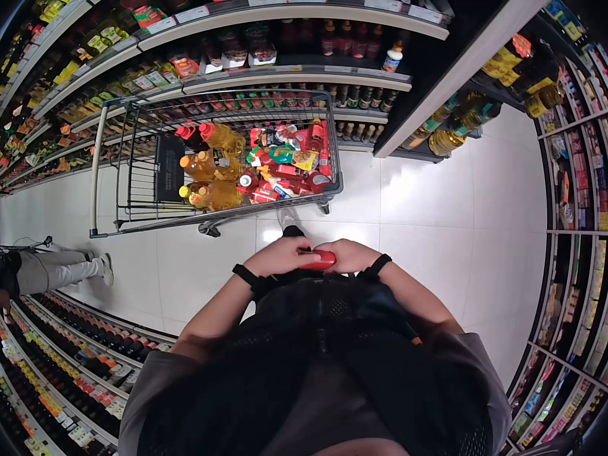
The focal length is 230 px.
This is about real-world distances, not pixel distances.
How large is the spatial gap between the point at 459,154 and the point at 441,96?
1125 mm

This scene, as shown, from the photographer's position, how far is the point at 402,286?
1.429ft

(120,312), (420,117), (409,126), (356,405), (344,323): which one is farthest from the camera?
(120,312)

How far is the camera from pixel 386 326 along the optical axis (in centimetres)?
29.9

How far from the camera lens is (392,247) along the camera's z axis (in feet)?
4.763

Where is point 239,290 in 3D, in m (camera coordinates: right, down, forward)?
(-0.122, 0.117, 0.417)

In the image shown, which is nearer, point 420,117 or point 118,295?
point 420,117

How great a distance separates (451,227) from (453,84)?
1197 millimetres

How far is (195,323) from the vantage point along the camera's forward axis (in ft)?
1.240

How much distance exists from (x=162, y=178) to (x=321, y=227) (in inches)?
38.94

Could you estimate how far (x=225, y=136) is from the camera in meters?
0.845

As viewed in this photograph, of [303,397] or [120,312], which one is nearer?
[303,397]

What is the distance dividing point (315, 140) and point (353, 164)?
0.720 meters

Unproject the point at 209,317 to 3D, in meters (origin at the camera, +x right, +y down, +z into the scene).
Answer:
(-0.176, 0.167, 0.389)

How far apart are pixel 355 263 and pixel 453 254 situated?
136.0 centimetres

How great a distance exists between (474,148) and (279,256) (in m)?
1.917

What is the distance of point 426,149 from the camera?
4.374 feet

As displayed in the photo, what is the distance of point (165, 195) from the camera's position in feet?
2.552

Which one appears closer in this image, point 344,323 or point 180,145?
point 344,323

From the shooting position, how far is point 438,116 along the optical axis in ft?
2.559

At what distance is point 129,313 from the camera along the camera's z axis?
1.778m

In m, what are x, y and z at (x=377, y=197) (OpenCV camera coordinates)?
(0.488, -0.202, 1.488)

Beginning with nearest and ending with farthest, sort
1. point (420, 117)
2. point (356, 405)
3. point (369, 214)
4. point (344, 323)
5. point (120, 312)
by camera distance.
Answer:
point (356, 405) < point (344, 323) < point (420, 117) < point (369, 214) < point (120, 312)
